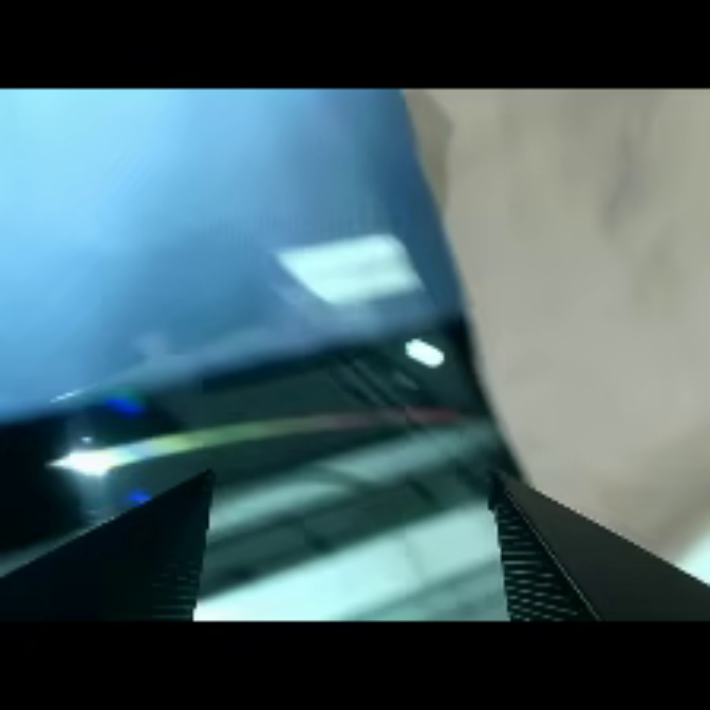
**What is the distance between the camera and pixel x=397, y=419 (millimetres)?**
210 mm

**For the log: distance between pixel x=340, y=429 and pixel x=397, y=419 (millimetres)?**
18 mm

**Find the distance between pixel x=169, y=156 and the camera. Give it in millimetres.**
156 mm

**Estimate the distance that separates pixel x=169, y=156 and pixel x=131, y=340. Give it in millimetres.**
41 mm

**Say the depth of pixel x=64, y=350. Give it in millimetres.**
163 mm

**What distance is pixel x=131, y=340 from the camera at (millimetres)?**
168 mm

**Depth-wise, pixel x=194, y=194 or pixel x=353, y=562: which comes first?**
Pixel x=194, y=194

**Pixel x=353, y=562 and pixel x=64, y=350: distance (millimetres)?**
108 mm

